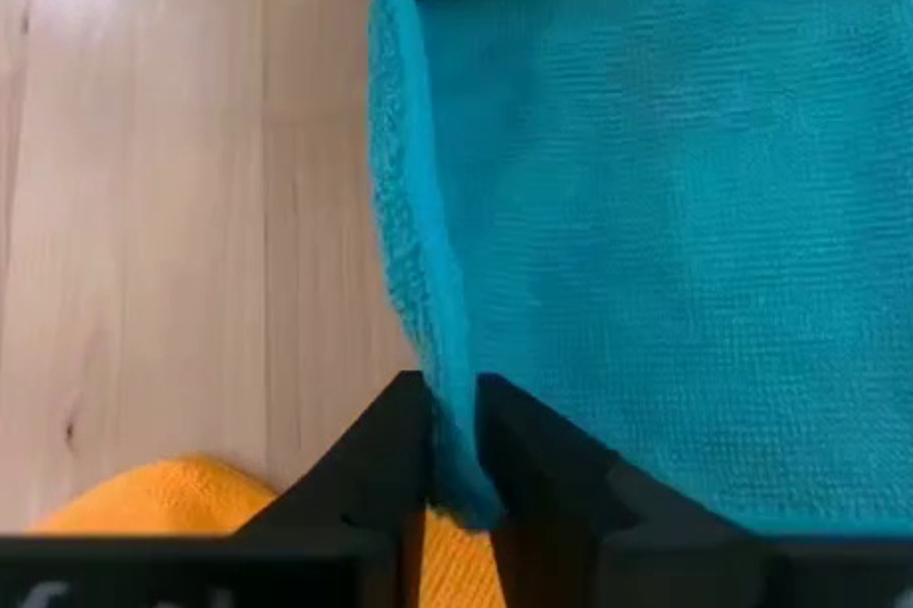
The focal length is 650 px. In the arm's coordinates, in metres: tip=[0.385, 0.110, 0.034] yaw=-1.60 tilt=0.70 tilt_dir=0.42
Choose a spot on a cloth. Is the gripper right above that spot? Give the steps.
Cloth: at (187, 496)
Spot straight below the gripper: (505, 425)
Error right in the picture ≈ -0.078 m
Error up in the picture ≈ -0.016 m
Picture right, in the arm's axes = (cos(yaw), sin(yaw)) = (cos(-1.60), sin(-1.60)) = (-0.029, -1.000)
Picture up, in the arm's axes = (-sin(yaw), cos(yaw)) = (1.000, -0.029)
Move = error right · picture right + error up · picture up = -0.078 · (-0.029, -1.000) + (-0.016) · (1.000, -0.029) = (-0.014, 0.078) m
Target = tip + move = (0.385, 0.110) + (-0.014, 0.078) = (0.371, 0.188) m
Distance to move = √((-0.014)² + 0.078²) = 0.079 m
Lined up (within 0.02 m)? 0.079 ≥ 0.02, so no
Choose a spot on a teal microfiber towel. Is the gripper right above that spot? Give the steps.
Teal microfiber towel: at (702, 129)
Spot straight below the gripper: (505, 425)
Error right in the picture ≈ 0.047 m
Error up in the picture ≈ 0.063 m
Picture right, in the arm's axes = (cos(yaw), sin(yaw)) = (cos(-1.60), sin(-1.60)) = (-0.029, -1.000)
Picture up, in the arm's axes = (-sin(yaw), cos(yaw)) = (1.000, -0.029)
Move = error right · picture right + error up · picture up = 0.047 · (-0.029, -1.000) + 0.063 · (1.000, -0.029) = (0.062, -0.049) m
Target = tip + move = (0.385, 0.110) + (0.062, -0.049) = (0.447, 0.061) m
Distance to move = √(0.062² + (-0.049)²) = 0.079 m
Lined up (within 0.02 m)? 0.079 ≥ 0.02, so no
